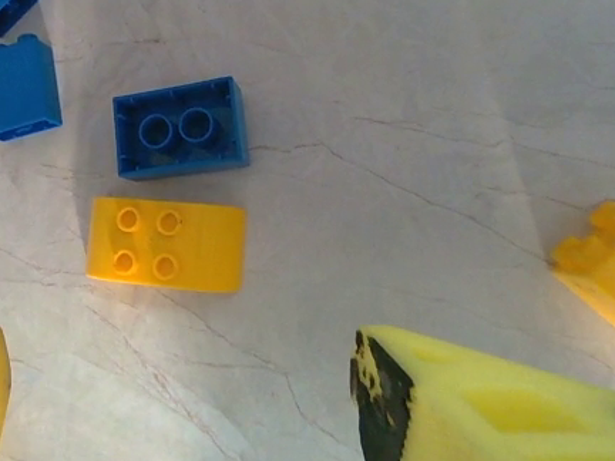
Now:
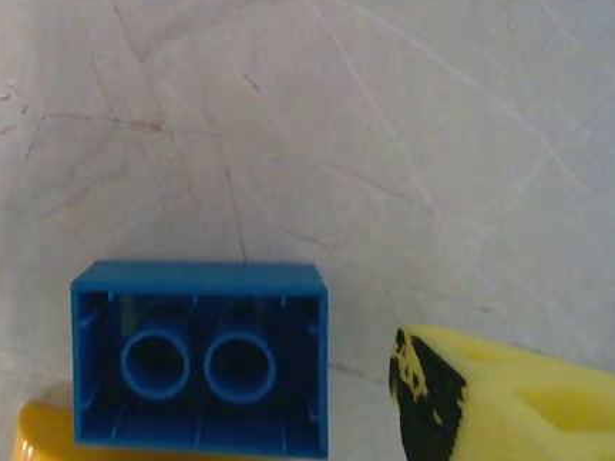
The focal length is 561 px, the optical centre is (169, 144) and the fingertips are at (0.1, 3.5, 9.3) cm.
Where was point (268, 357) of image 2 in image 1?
[208, 116]
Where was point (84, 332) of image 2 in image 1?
[120, 121]
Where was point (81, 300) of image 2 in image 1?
[118, 104]
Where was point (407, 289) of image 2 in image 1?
[293, 99]
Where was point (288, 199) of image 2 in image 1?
[226, 64]
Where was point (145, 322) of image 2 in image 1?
[149, 111]
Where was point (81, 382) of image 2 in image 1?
[120, 145]
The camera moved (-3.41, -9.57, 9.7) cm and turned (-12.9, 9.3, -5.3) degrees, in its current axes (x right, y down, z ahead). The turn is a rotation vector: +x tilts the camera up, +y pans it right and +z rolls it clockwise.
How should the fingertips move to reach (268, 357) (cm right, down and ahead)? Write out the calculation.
Match in image 1: (208, 116)
Lens distortion: small
Without the rotation = (208, 116) rotated by (12.9, -9.3, 5.3) degrees = (125, -15)
Shift in y = -15 - 357 = -372 px
Pixels from centre = -15 - 144 = -159 px
Depth = (focal length * move down - pixels from centre * move ahead) / shift = (561 * (-9.57) - (-159) * 9.7) / (-372) = (-5368.77 - (-1542.3)) / (-372) = -3826.47 / (-372) = 10.3 cm
Right of the camera = (x - centre x) * depth / focal length = (268 - 169) * 10.3 / 561 = 1.8 cm
Down from the camera = (y - centre y) * depth / focal length = (357 - 144) * 10.3 / 561 = 3.9 cm
Offset = (right, down, depth) - fingertips = (1.8, 3.9, 10.3) - (0.1, 3.5, 9.3) = (1.7, 0.4, 1.0) cm
Is that point where the fingertips would close? maybe
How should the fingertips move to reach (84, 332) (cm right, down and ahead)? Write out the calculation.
Match in image 1: (120, 121)
Lens distortion: small
Without the rotation = (120, 121) rotated by (12.9, -9.3, 5.3) degrees = (31, -21)
Shift in y = -21 - 332 = -353 px
Pixels from centre = -21 - 144 = -165 px
Depth = (focal length * move down - pixels from centre * move ahead) / shift = (561 * (-9.57) - (-165) * 9.7) / (-353) = (-5368.77 - (-1600.5)) / (-353) = -3768.27 / (-353) = 10.7 cm
Right of the camera = (x - centre x) * depth / focal length = (84 - 169) * 10.7 / 561 = -1.6 cm
Down from the camera = (y - centre y) * depth / focal length = (332 - 144) * 10.7 / 561 = 3.6 cm
Offset = (right, down, depth) - fingertips = (-1.6, 3.6, 10.7) - (0.1, 3.5, 9.3) = (-1.7, 0.1, 1.4) cm
Is that point where the fingertips would close? maybe
